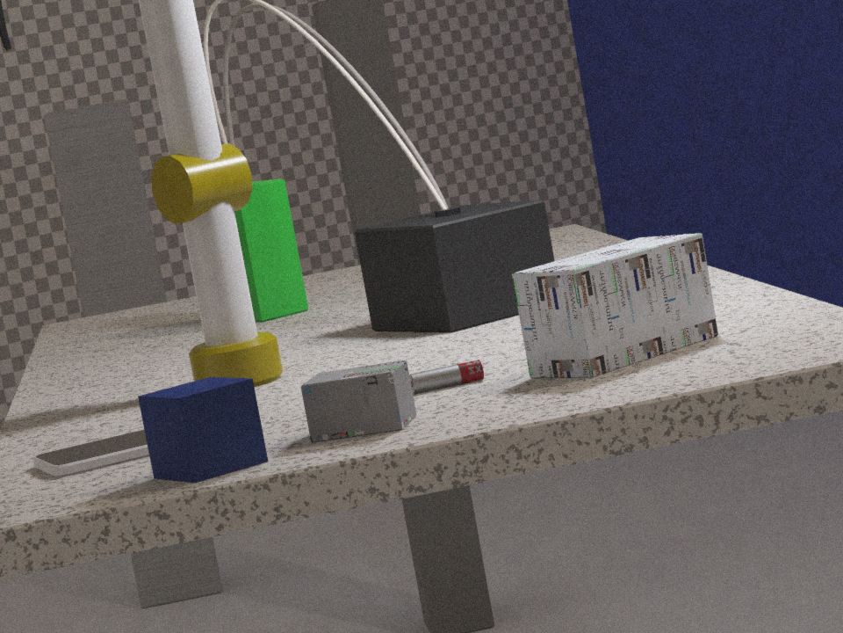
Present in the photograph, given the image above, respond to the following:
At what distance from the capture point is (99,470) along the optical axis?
1.515m

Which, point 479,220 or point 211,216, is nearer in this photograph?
point 211,216

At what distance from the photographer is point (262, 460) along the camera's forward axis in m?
1.431

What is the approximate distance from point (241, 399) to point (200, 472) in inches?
2.05

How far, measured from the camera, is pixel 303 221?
18.767 ft

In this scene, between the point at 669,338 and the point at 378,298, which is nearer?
the point at 669,338

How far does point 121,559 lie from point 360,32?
1.633 m

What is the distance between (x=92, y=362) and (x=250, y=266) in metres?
0.182

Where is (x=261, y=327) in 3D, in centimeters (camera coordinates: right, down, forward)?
(-15.0, 1.0, 217.5)

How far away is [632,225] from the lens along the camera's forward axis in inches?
243.86

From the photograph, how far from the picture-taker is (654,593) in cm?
380.9

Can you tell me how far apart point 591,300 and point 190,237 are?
384mm

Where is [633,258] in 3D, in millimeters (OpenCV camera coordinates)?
(142, -39, 1559)

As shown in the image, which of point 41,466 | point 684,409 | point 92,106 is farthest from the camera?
point 92,106

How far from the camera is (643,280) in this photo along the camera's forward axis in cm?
156.5

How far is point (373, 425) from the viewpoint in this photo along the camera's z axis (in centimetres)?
146.3

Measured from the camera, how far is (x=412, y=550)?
3844 millimetres

